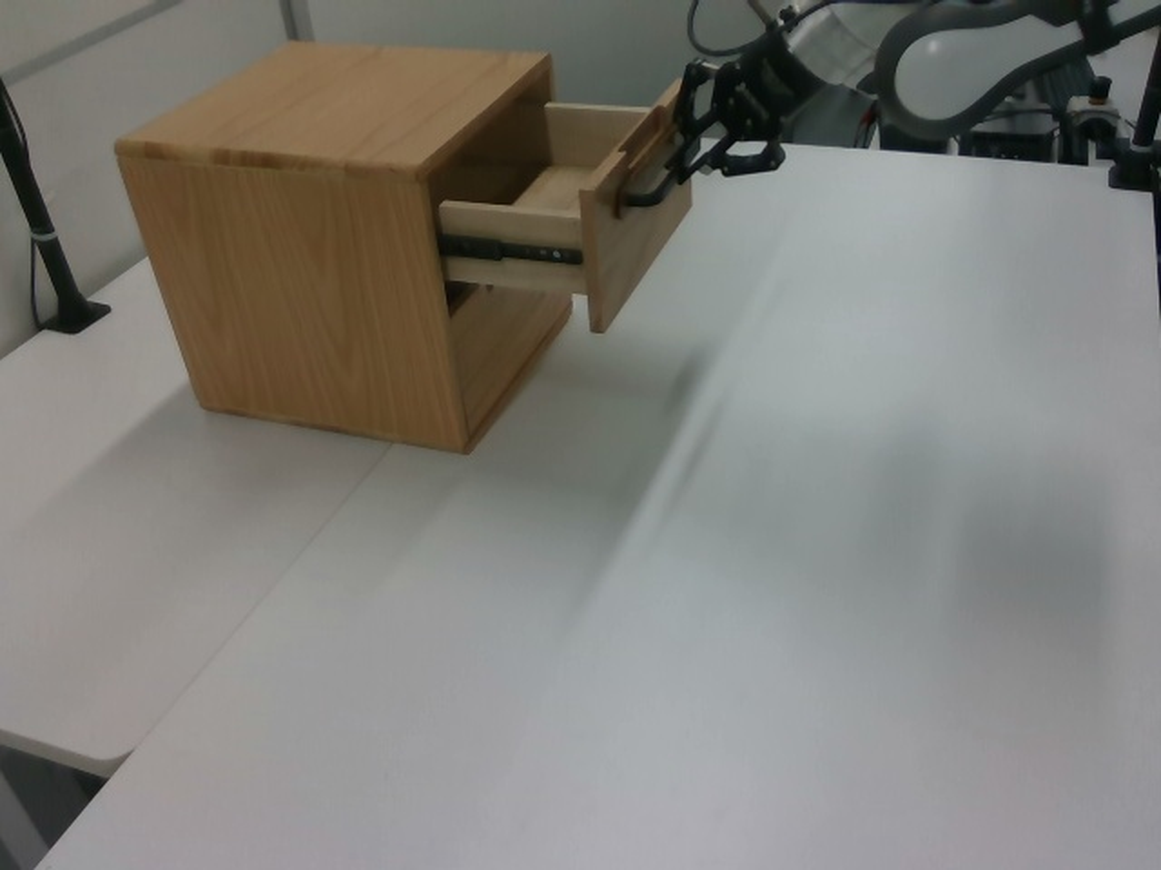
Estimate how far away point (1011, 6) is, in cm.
82.1
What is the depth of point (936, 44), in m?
0.839
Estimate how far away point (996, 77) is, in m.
0.837
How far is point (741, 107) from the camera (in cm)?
104.5
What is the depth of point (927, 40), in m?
0.842
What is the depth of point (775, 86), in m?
0.996
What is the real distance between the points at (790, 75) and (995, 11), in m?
0.201
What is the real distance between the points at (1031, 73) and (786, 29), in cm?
22.4
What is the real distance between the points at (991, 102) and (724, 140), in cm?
27.7
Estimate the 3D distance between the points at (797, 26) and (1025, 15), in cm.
20.6
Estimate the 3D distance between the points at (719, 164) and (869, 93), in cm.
15.4
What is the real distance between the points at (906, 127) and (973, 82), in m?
0.065
